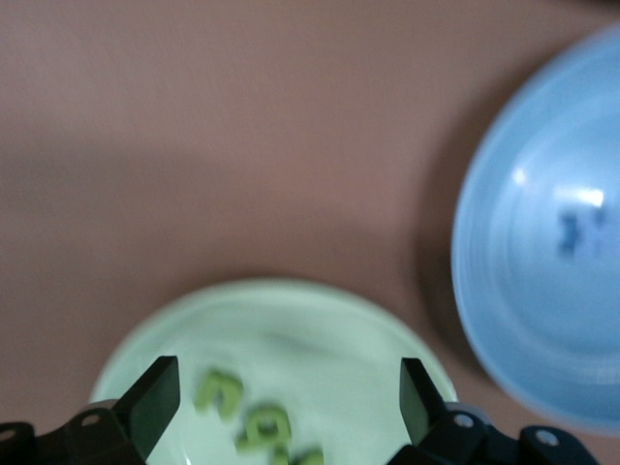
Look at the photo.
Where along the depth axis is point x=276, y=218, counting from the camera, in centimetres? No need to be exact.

20

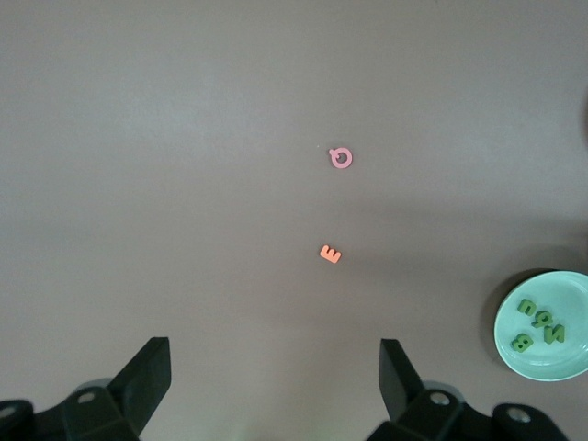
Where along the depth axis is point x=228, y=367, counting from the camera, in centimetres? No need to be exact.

65

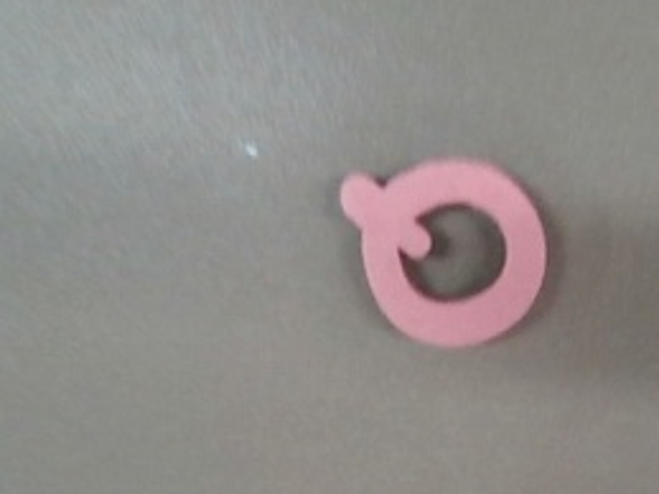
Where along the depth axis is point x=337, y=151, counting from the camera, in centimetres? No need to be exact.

18

